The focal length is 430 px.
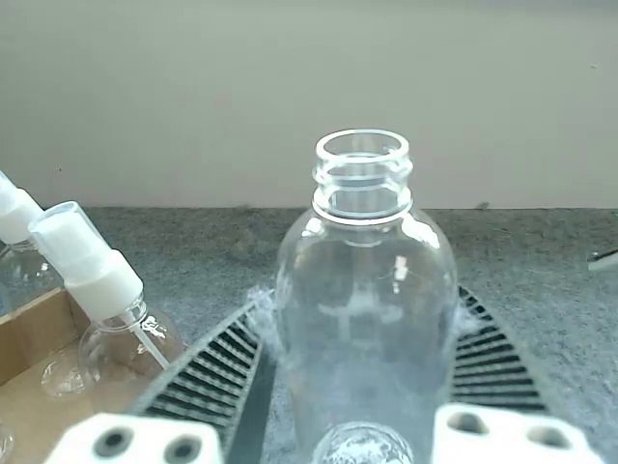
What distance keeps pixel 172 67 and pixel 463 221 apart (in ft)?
1.07

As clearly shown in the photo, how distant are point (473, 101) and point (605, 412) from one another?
293mm

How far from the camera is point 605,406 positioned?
10.35 inches

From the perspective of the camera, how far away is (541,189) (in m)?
0.48

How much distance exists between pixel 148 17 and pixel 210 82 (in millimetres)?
72

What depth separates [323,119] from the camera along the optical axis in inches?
17.06

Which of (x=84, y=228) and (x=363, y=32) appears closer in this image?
(x=84, y=228)

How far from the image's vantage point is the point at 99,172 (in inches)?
17.64

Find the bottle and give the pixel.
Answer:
[363,250]

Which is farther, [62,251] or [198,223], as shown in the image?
[198,223]

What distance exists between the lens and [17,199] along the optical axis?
0.20 metres

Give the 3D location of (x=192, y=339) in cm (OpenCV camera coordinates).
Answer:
(-8.0, 7.5, 30.1)

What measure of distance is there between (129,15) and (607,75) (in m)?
0.45

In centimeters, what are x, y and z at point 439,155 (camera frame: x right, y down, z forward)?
(13.8, -8.0, 45.8)

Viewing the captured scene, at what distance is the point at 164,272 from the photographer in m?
0.37

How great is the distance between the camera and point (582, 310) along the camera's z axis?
34.2 cm

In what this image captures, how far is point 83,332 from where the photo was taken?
0.917ft

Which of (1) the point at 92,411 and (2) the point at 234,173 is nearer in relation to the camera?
(1) the point at 92,411
